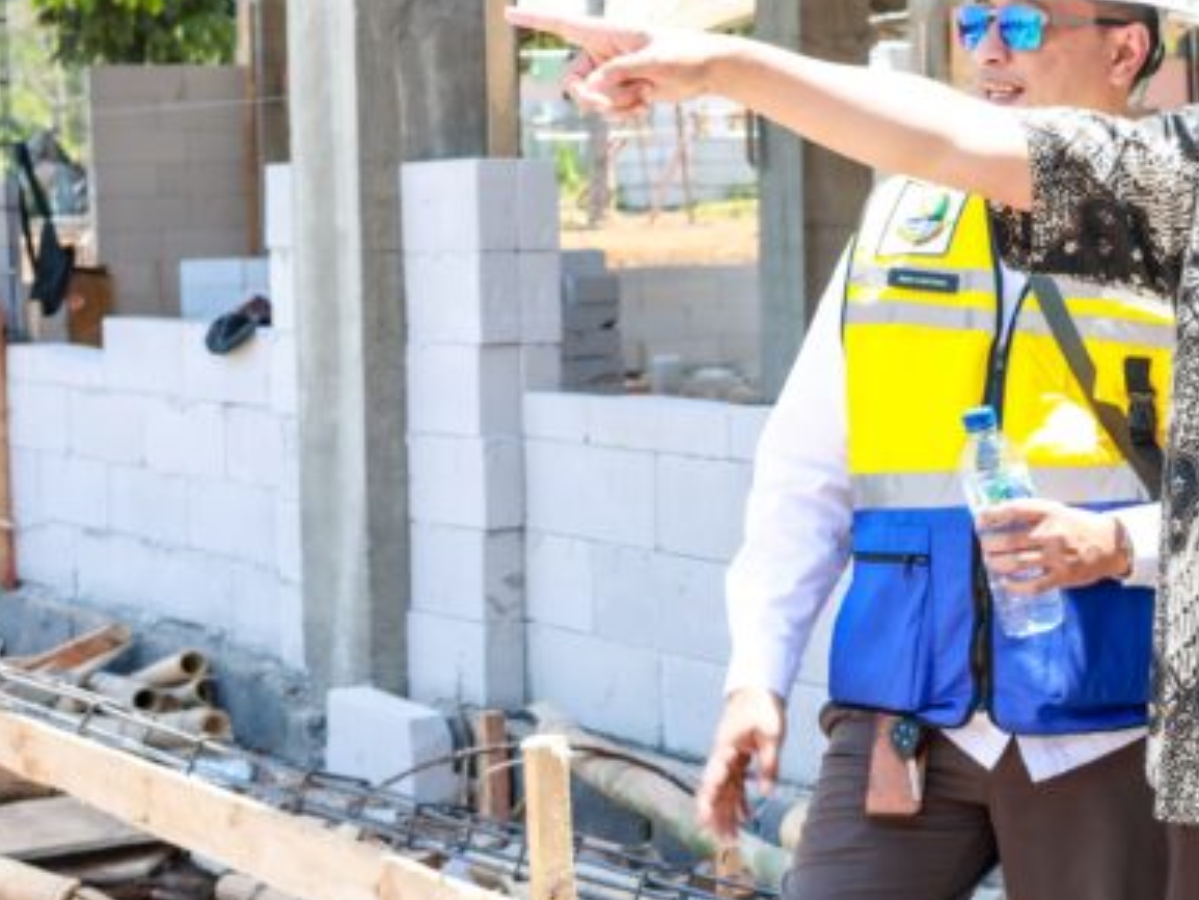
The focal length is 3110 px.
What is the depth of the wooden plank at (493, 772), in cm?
808.6
